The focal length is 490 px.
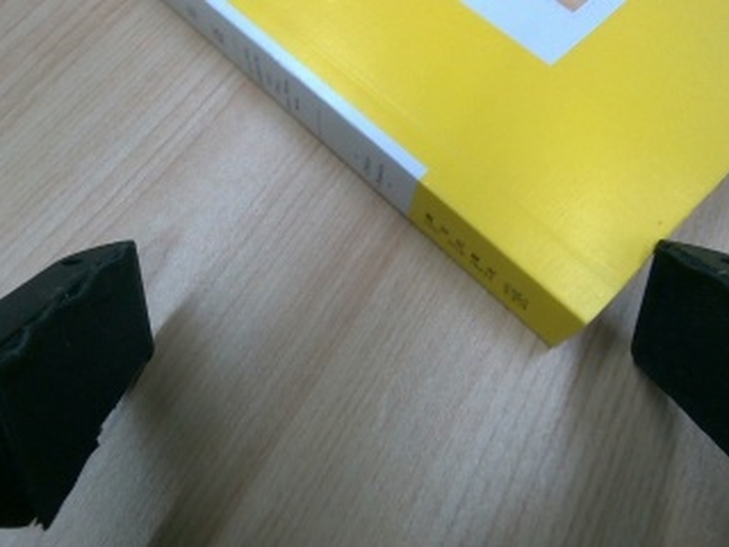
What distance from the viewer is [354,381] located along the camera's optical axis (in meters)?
0.094

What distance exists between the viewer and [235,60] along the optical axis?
4.65 inches

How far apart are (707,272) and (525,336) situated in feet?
0.112

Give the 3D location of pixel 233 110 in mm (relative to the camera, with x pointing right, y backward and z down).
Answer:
(-31, -116, -39)

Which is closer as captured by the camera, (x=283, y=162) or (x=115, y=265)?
(x=115, y=265)

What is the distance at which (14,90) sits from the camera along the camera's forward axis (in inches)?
4.59

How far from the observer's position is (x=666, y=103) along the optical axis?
0.317ft

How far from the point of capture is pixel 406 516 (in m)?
0.084

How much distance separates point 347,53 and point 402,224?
0.037 m

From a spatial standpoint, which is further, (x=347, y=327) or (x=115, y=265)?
(x=347, y=327)

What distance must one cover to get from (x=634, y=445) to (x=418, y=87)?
79 millimetres

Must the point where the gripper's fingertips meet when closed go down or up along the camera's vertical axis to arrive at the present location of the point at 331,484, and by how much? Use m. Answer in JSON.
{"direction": "down", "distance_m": 0.030}

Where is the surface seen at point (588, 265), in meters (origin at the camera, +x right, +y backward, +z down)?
(0.039, -0.087, -0.001)

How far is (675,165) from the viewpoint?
9.2 cm

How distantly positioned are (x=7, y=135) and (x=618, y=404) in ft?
0.469

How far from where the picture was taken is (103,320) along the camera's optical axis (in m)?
0.071

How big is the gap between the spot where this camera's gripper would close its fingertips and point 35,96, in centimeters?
10.0

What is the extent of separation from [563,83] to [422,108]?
0.095ft

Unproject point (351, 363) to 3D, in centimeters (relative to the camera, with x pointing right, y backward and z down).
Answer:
(-0.2, -9.5, 1.7)

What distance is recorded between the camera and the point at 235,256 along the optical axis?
0.103 metres

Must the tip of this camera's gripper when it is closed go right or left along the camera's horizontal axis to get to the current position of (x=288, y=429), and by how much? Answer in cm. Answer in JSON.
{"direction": "left", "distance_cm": 2.3}

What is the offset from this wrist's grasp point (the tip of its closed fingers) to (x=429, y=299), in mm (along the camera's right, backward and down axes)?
(4, 13, -1)

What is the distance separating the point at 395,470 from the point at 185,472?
3.7 cm

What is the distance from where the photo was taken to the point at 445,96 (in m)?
0.098
